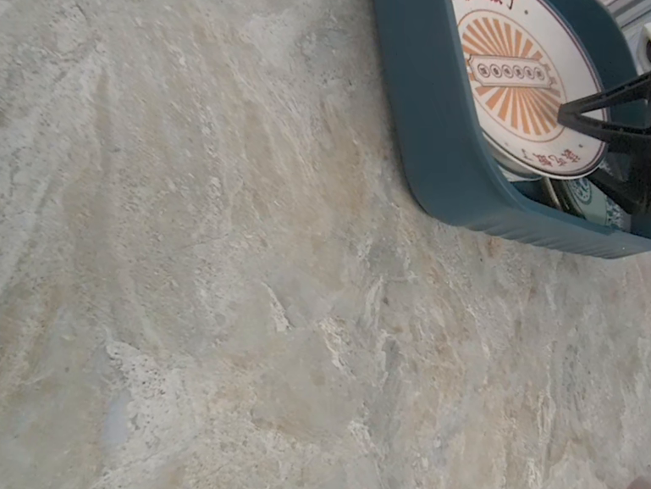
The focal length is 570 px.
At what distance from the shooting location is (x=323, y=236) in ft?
1.036

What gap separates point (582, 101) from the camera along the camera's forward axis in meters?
0.416

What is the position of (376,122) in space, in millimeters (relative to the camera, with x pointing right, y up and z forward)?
(35, 74, 376)

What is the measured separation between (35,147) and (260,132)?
111 millimetres

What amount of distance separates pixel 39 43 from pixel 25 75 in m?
0.016

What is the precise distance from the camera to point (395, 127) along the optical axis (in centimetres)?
38.9

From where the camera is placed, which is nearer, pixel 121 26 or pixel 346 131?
pixel 121 26

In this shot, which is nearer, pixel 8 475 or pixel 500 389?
pixel 8 475

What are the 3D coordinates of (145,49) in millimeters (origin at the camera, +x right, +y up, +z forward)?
(-83, 84, 275)

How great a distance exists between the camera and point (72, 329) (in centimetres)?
21.7

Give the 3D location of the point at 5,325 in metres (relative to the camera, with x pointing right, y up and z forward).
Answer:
(-0.109, -0.027, 0.203)

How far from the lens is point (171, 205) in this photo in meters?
0.260

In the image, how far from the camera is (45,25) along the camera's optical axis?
246 millimetres

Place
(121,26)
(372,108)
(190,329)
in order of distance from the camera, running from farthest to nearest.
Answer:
(372,108) → (121,26) → (190,329)

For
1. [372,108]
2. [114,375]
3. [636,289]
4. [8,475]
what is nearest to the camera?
[8,475]

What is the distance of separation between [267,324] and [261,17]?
0.168 metres

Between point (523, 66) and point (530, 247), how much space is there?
0.464 feet

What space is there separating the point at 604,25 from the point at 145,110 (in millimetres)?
506

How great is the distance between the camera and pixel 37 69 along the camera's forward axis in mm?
238

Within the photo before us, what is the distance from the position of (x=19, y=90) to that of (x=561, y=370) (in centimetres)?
40.9

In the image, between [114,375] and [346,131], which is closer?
[114,375]

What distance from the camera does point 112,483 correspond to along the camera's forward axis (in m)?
0.209

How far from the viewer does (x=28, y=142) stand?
0.747ft
